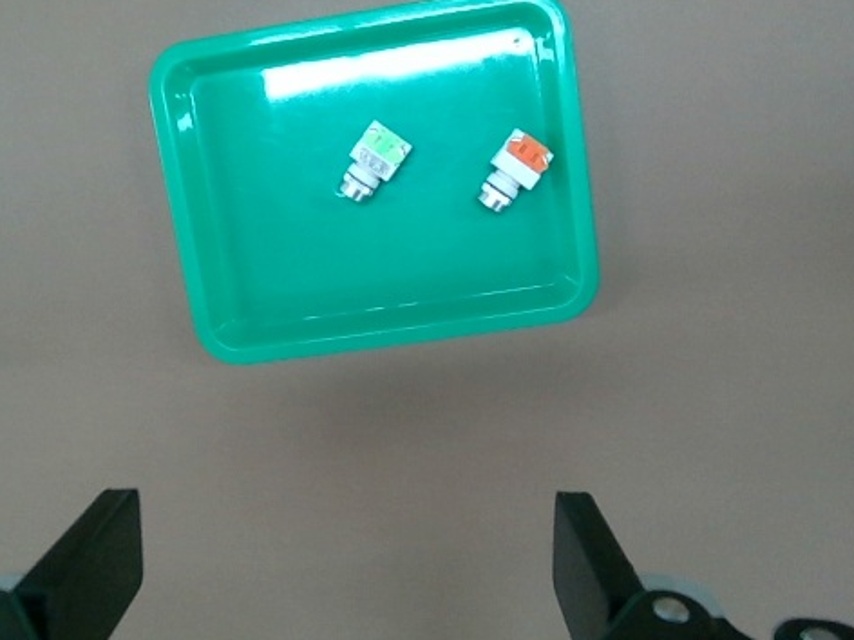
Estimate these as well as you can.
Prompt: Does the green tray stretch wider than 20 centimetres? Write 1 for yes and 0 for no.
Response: 1

